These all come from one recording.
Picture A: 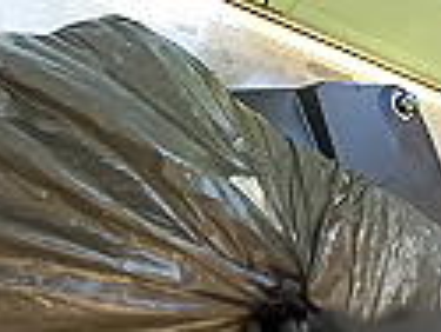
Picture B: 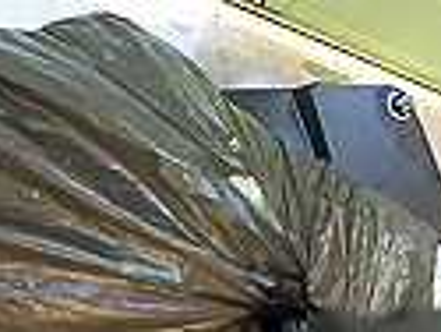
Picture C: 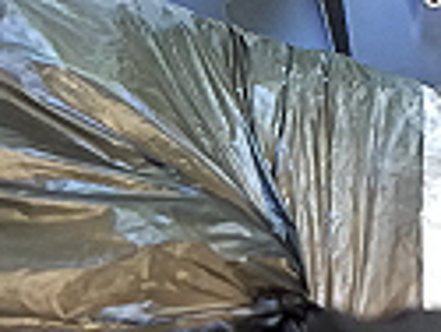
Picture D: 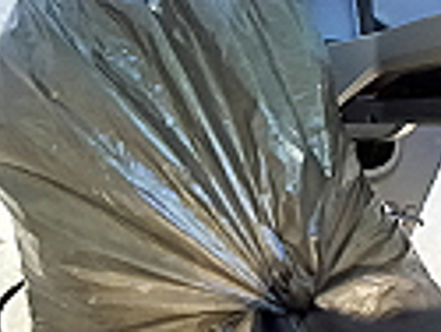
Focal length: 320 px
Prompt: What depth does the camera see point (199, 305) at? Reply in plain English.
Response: From the lens, point (199, 305) is about 119 mm away.

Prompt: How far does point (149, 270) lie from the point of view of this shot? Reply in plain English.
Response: Seen from the camera, point (149, 270) lies at a depth of 126 mm.

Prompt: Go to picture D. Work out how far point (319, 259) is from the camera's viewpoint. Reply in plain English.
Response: By my estimate, point (319, 259) is 120 mm from the camera.

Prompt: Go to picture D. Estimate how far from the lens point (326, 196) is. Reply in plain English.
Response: Relative to the camera, point (326, 196) sits at a depth of 129 mm.

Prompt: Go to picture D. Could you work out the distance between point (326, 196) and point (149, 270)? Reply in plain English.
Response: Point (326, 196) and point (149, 270) sit about 76 mm from each other.

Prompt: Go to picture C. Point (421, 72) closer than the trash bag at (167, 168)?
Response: nope

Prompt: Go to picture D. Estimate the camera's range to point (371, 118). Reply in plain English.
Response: The camera sees point (371, 118) at a depth of 277 mm.

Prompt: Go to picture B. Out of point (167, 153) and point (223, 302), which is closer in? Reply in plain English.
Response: When point (167, 153) and point (223, 302) are compared by distance to the camera, the closer is point (223, 302).

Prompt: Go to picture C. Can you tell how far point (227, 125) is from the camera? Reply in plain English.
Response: The z-distance from the camera to point (227, 125) is 128 mm.

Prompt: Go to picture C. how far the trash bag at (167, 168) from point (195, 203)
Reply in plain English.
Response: The actual distance between the trash bag at (167, 168) and point (195, 203) is close to 18 mm.

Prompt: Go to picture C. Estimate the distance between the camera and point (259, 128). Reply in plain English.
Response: Point (259, 128) sits 130 mm from the camera.

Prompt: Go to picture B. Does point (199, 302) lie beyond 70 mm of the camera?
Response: yep

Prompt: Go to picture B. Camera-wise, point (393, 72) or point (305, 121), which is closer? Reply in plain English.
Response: Of point (393, 72) and point (305, 121), nearest the camera position is point (305, 121).

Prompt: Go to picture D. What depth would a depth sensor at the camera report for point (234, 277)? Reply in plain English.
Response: The picture puts point (234, 277) at a depth of 115 mm.

